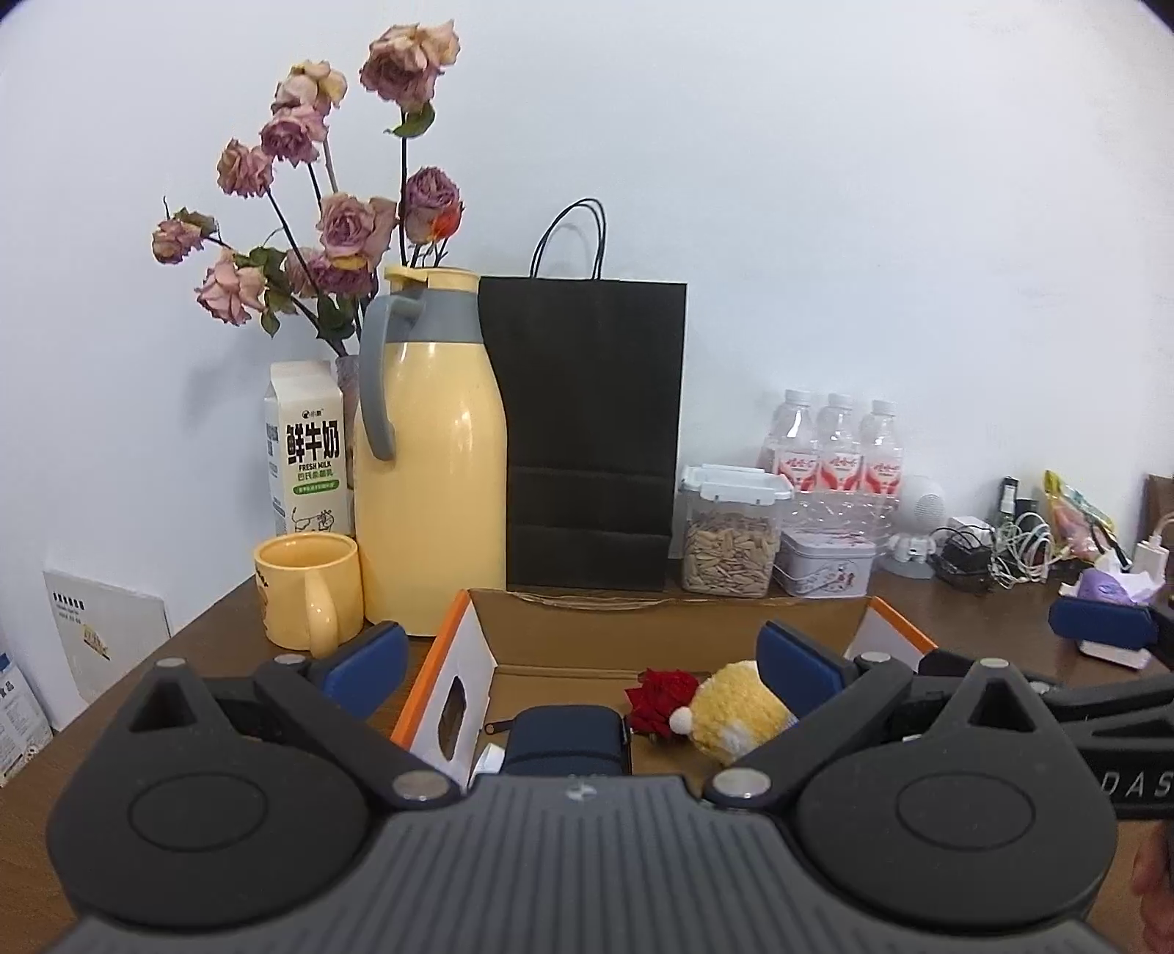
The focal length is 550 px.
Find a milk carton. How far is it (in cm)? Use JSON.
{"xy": [303, 398], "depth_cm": 48.9}
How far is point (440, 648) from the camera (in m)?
0.30
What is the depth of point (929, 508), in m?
0.62
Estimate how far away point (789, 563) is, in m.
0.59
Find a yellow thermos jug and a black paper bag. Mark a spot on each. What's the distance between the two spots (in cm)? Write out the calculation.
Yellow thermos jug: at (430, 442), depth ≈ 41.7 cm
Black paper bag: at (585, 359), depth ≈ 54.8 cm
Offset across the image ≈ 15.5 cm
Depth offset = 54.8 − 41.7 = 13.1 cm
Distance = √(offset across the image² + depth offset²) = √(15.5² + 13.1²) = 20.3 cm
